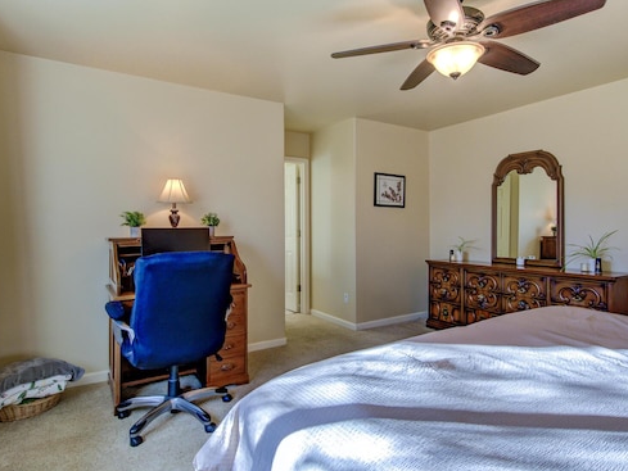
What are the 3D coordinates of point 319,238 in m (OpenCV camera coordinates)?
(0.07, 0.03, 5.01)

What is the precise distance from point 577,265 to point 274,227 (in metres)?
2.77

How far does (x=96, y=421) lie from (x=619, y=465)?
2.64 meters

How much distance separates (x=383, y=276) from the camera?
4.62 m

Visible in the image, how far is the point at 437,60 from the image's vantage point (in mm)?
2030

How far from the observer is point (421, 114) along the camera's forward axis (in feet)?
13.7

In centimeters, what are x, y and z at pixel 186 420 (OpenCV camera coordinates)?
(-75, 110, 250)

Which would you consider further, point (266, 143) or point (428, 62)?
point (266, 143)

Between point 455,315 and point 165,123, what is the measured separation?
10.7 ft

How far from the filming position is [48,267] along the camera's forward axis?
298cm

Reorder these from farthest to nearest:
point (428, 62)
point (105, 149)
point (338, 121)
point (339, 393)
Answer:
point (338, 121) > point (105, 149) > point (428, 62) > point (339, 393)

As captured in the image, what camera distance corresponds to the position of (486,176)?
4.29m

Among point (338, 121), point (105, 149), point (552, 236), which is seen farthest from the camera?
point (338, 121)

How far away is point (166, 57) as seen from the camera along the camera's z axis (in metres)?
2.83

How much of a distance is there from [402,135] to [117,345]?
3610 millimetres

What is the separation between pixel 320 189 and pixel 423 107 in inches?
63.4

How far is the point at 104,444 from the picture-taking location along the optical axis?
225 cm

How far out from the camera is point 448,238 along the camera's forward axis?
472cm

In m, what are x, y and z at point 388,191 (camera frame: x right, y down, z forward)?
(0.86, -0.51, 4.63)

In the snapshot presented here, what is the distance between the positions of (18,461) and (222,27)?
8.28 ft

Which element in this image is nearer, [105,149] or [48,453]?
[48,453]

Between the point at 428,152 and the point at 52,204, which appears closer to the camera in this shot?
the point at 52,204

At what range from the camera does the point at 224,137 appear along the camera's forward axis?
11.8 feet
